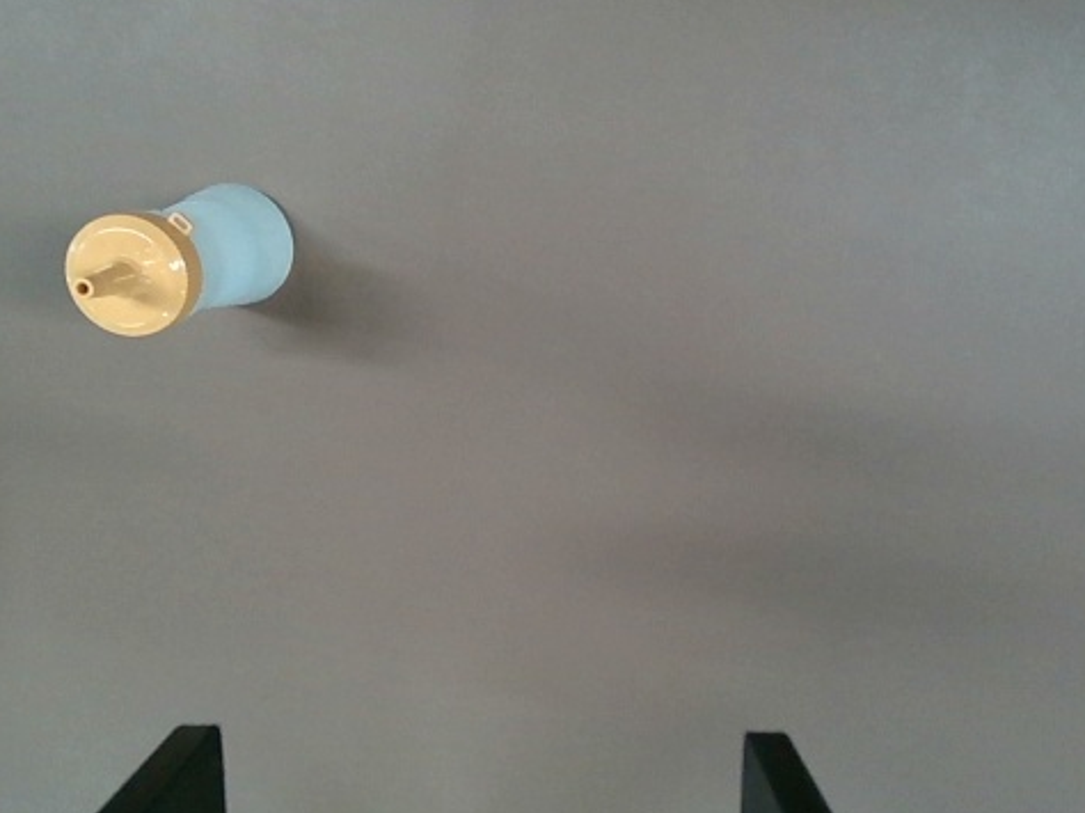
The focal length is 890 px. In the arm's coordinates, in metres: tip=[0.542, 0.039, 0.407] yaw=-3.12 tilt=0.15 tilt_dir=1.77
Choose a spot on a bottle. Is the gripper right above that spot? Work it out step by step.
Bottle: pixel (179, 264)
Going straight down, the gripper lands at: (506, 355)
Error right in the picture ≈ -0.138 m
Error up in the picture ≈ 0.072 m
Picture right, in the arm's axes = (cos(yaw), sin(yaw)) = (cos(-3.12), sin(-3.12)) = (-1.000, -0.022)
Picture up, in the arm's axes = (-sin(yaw), cos(yaw)) = (0.022, -1.000)
Move = error right · picture right + error up · picture up = -0.138 · (-1.000, -0.022) + 0.072 · (0.022, -1.000) = (0.140, -0.069) m
Target = tip + move = (0.542, 0.039) + (0.140, -0.069) = (0.682, -0.030) m
Length of the move = √(0.140² + (-0.069)²) = 0.156 m
Lined up (within 0.02 m)? 0.156 ≥ 0.02, so no
